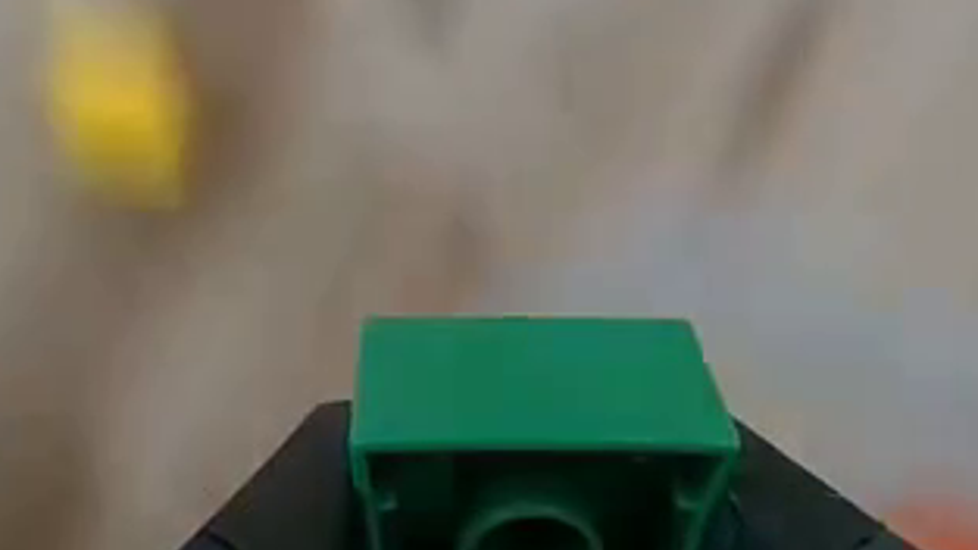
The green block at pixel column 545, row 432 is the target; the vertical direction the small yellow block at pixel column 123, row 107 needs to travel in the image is down.
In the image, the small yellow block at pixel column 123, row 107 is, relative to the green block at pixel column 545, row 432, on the left.
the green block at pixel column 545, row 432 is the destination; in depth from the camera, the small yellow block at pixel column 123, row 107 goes closer
